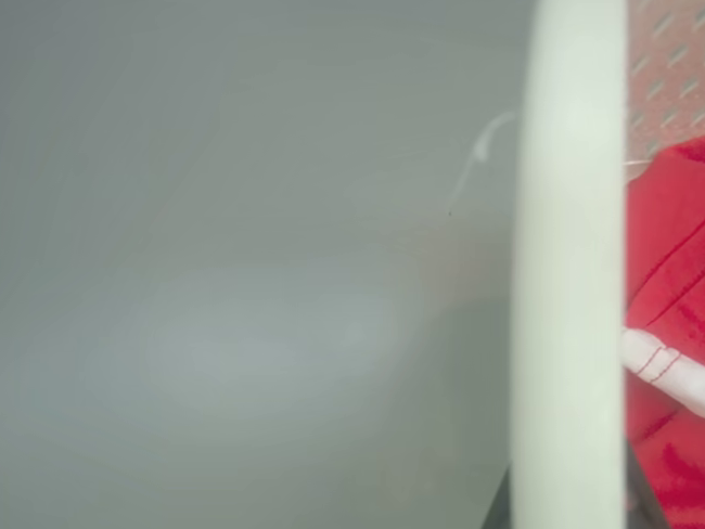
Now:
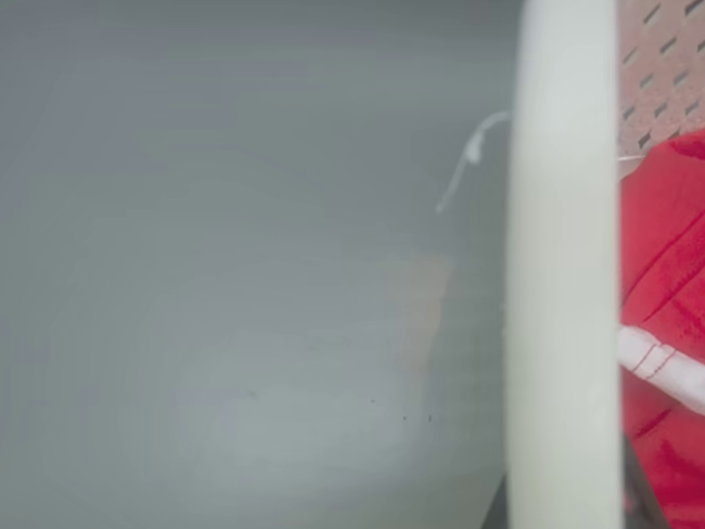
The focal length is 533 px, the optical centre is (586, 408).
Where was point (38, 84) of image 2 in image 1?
out of view
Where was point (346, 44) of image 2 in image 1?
out of view
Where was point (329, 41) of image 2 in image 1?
out of view
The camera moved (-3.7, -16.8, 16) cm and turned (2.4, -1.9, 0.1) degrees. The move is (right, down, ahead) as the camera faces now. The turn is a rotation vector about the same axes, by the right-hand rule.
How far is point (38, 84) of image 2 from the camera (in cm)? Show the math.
Same point in image 1: out of view, so can't triangulate
Depth ≈ 18.9 cm
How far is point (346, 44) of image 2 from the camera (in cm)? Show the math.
Same point in image 1: out of view, so can't triangulate
Depth ≈ 21.8 cm
